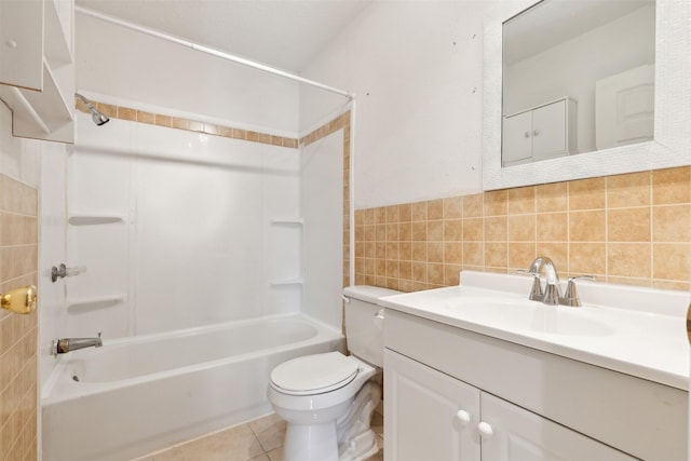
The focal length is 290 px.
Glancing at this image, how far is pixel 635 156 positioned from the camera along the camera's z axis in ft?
2.72

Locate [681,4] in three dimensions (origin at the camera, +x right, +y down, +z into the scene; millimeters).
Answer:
(874, -587, 762)

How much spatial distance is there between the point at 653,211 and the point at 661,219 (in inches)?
1.1

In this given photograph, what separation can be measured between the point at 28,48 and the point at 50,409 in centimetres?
141

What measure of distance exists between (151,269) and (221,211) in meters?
0.60

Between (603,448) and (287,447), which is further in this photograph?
(287,447)

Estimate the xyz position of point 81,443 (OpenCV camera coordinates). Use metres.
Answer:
(-1.13, 0.91, 1.26)

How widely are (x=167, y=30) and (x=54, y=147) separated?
110cm

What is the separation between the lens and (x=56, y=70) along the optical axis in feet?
2.75

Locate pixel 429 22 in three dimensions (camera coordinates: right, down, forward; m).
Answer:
(0.41, -1.01, 1.42)

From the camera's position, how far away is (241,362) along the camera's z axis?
64.0 inches

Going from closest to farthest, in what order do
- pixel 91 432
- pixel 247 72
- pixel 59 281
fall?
pixel 91 432 → pixel 59 281 → pixel 247 72

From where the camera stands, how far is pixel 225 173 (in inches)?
88.1

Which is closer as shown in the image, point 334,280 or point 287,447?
point 287,447

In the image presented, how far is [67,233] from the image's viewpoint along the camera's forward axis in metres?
1.73

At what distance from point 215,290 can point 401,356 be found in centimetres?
171

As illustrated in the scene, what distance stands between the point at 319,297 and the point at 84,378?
1.43 m

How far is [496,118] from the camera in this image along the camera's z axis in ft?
3.77

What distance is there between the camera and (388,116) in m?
1.65

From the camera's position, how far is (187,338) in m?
2.03

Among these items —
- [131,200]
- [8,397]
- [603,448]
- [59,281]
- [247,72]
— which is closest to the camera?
[603,448]

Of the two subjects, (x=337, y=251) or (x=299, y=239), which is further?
(x=299, y=239)

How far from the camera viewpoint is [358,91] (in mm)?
1881
